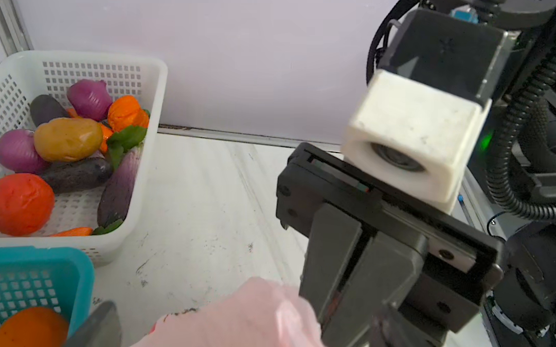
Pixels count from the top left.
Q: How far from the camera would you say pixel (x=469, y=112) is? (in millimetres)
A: 95 millimeters
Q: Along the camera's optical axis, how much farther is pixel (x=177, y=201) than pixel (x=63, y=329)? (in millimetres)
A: 185 millimeters
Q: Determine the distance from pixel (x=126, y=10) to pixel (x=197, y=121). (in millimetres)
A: 241 millimeters
